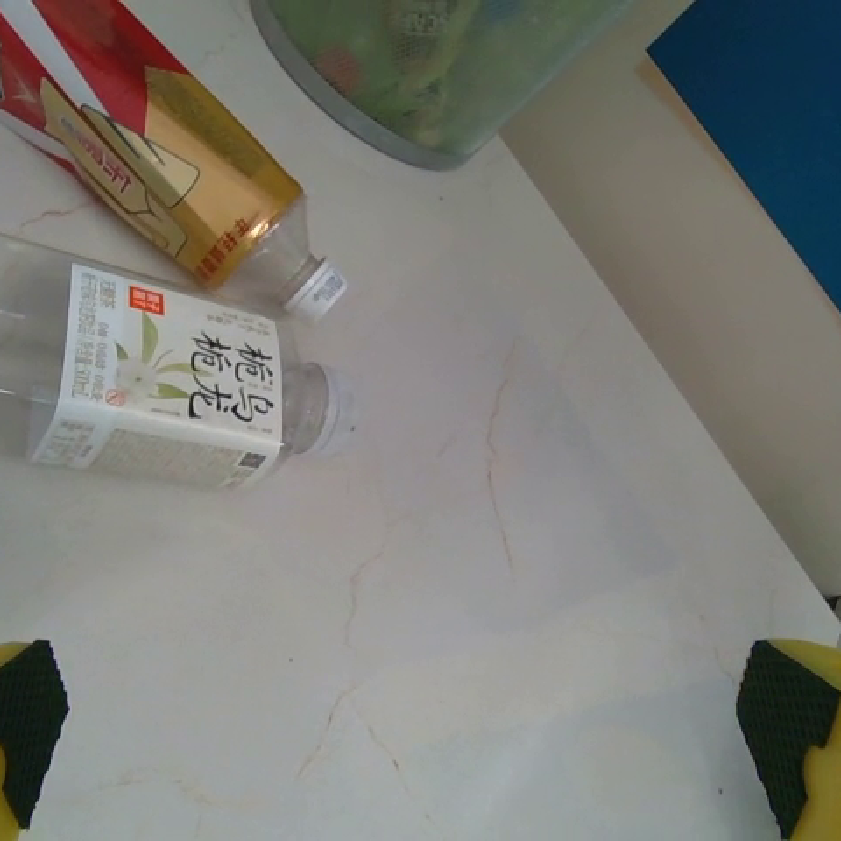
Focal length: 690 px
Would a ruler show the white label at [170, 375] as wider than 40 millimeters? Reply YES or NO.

YES.

